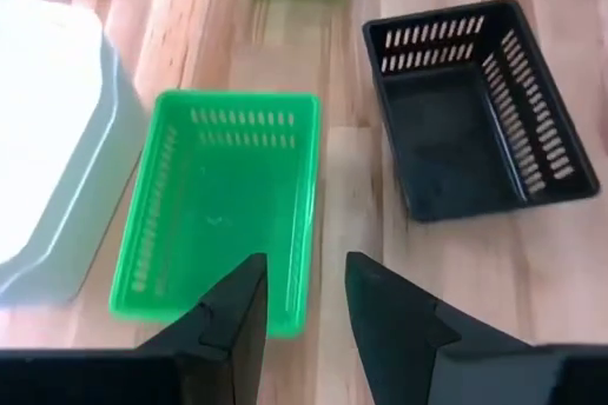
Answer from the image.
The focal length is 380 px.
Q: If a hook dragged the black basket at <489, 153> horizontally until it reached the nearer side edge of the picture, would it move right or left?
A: right
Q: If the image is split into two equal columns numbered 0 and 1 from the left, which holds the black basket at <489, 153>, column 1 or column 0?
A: column 1
